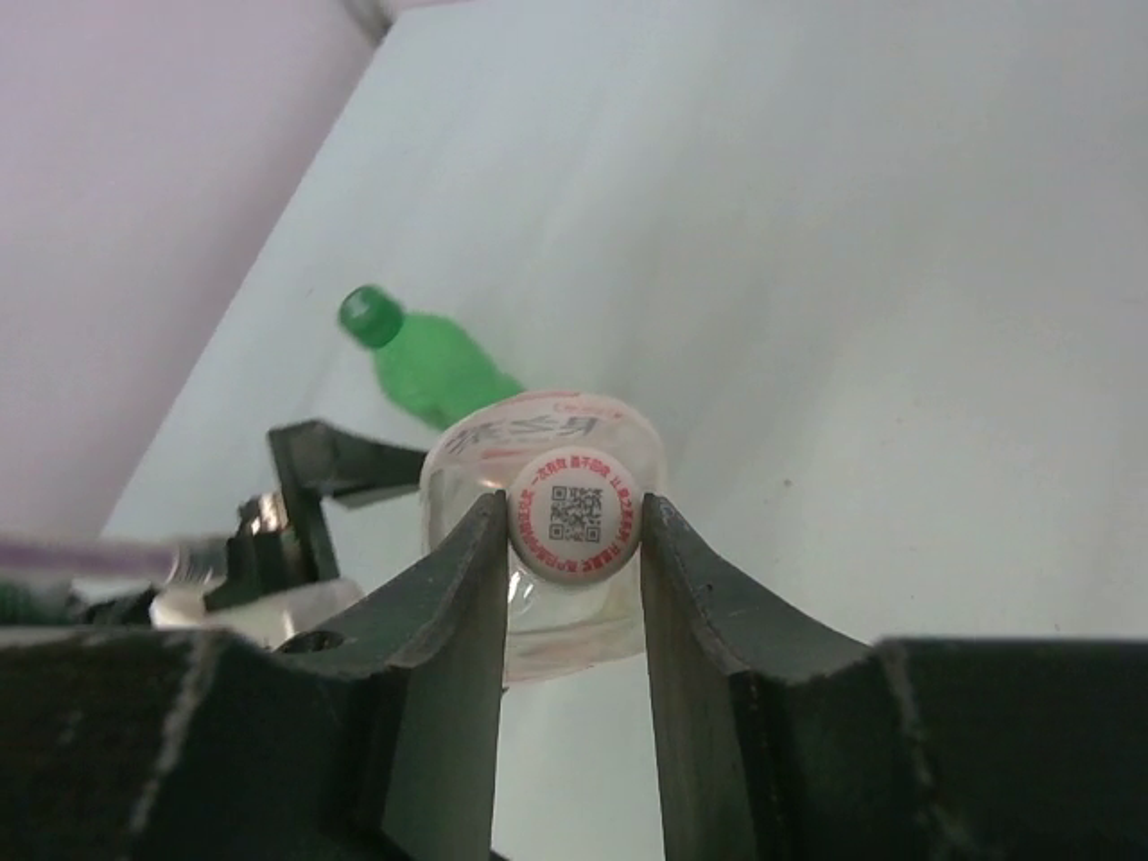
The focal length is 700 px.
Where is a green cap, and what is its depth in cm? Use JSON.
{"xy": [368, 313], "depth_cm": 36.2}
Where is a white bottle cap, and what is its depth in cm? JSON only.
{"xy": [576, 501], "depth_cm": 14.9}
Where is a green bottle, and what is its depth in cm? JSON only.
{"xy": [433, 368], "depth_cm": 39.6}
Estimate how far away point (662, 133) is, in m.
0.55
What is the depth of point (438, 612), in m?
0.09
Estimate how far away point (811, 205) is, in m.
0.47
